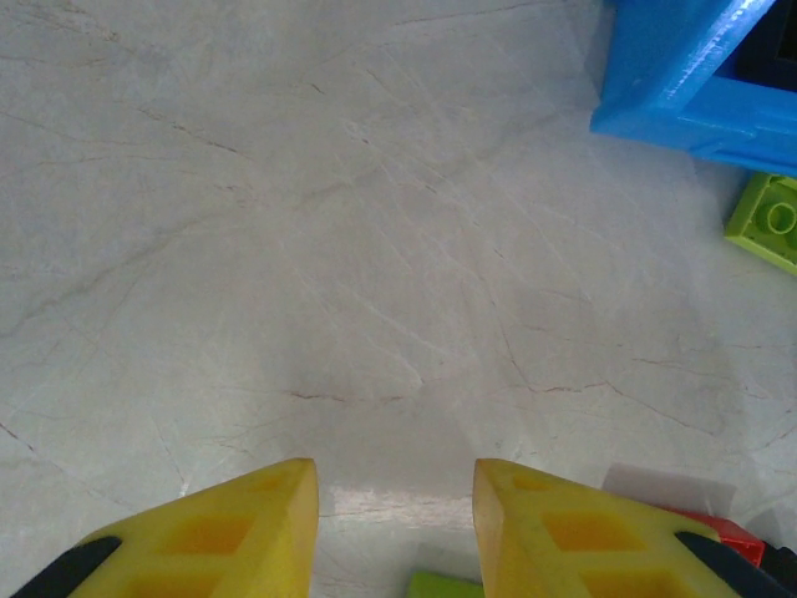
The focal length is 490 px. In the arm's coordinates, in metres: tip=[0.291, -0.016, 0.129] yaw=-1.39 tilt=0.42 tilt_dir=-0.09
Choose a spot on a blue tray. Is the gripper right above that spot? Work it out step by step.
Blue tray: pixel (673, 75)
Going straight down, the gripper lands at: (361, 371)
Error right in the image ≈ 0.086 m
Error up in the image ≈ 0.096 m
Image right, in the arm's axes = (cos(yaw), sin(yaw)) = (cos(-1.39), sin(-1.39)) = (0.180, -0.984)
Image up, in the arm's axes = (-sin(yaw), cos(yaw)) = (0.984, 0.180)
Move = error right × image right + error up × image up = 0.086 × (0.180, -0.984) + 0.096 × (0.984, 0.180) = (0.110, -0.067) m
New position = tip + move = (0.291, -0.016) + (0.110, -0.067) = (0.401, -0.083) m
Length of the move = √(0.110² + (-0.067)²) = 0.129 m
Lined up (within 0.02 m)? 0.129 ≥ 0.02, so no
